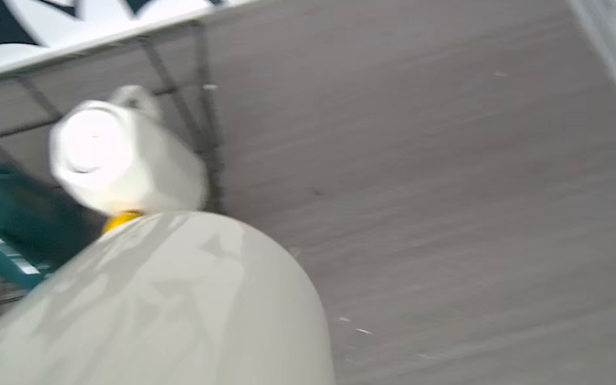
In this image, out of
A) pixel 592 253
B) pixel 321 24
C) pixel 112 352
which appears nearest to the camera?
pixel 112 352

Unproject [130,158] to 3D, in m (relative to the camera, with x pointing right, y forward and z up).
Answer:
(-0.121, 0.308, 0.022)

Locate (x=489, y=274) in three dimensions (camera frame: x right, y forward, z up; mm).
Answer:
(151, 360, -64)

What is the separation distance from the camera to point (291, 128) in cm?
45.7

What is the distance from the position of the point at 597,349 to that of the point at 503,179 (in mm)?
145

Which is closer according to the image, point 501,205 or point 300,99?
point 501,205

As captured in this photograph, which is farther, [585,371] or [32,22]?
[32,22]

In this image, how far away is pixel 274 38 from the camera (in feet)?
1.683

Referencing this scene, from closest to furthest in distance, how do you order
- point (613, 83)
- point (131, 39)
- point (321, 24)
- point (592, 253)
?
point (592, 253)
point (613, 83)
point (321, 24)
point (131, 39)

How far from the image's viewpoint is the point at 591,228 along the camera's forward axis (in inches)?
14.08

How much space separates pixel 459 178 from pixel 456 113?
0.222 feet

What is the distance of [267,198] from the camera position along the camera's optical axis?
1.408 ft

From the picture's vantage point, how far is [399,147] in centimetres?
42.5

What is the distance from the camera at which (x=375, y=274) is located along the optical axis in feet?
1.239

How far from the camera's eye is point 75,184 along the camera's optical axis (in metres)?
0.309

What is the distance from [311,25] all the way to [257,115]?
0.123 m

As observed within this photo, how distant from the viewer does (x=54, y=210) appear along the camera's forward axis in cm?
37.6

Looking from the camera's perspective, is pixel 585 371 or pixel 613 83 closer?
pixel 585 371

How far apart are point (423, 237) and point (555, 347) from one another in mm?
127

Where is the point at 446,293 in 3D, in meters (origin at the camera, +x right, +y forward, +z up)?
(0.114, 0.360, -0.078)

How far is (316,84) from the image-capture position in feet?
1.557

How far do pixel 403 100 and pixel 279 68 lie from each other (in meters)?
0.144

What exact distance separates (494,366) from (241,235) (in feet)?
0.966
